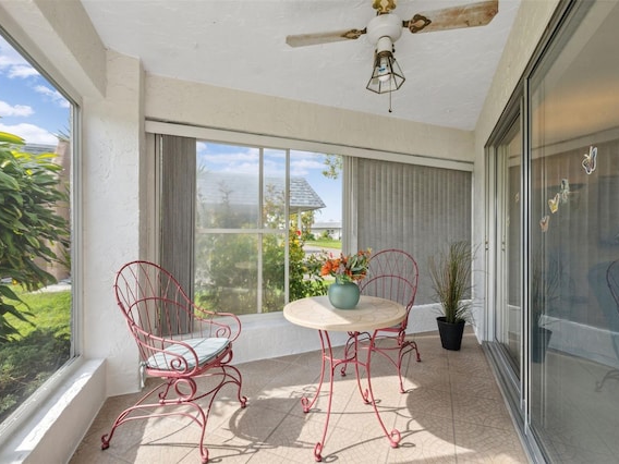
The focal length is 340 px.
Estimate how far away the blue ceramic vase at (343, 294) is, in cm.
225.6
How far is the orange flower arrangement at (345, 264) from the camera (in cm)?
228.3
